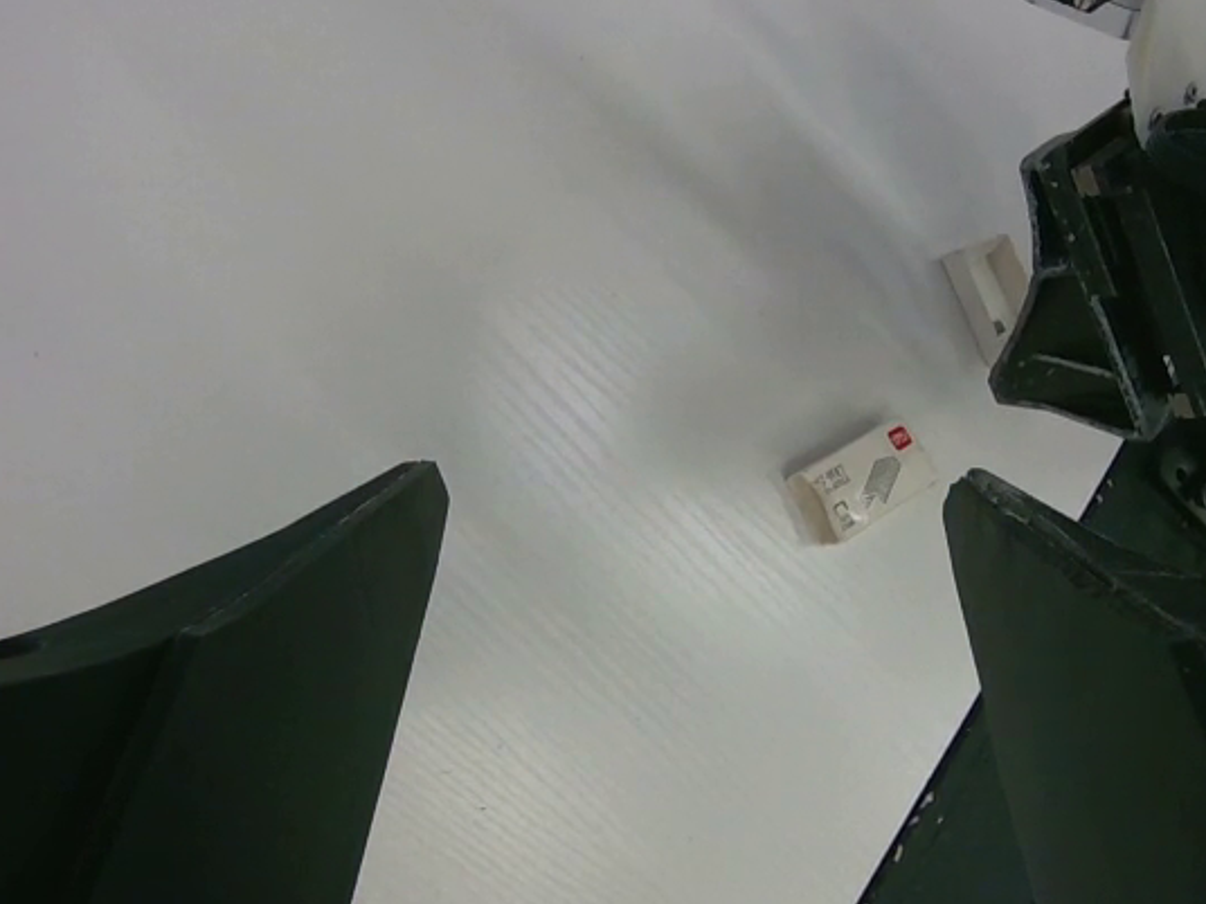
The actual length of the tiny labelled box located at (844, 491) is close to 55 mm.
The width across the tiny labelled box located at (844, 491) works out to 29 mm.
